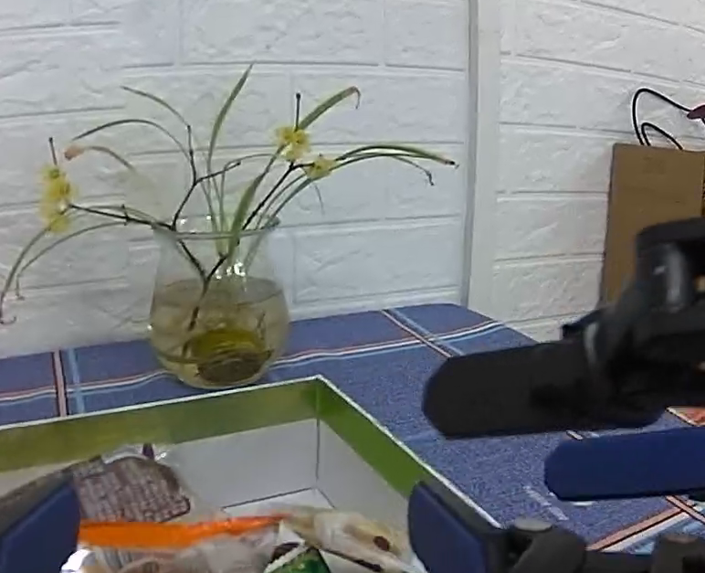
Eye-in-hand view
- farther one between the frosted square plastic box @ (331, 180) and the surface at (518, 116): no frosted square plastic box in this image
- the surface at (206, 121) / the surface at (545, 561) distance: 53 cm
- the surface at (315, 130) compared to the green-rimmed white box @ (315, 401), nearer: the green-rimmed white box @ (315, 401)
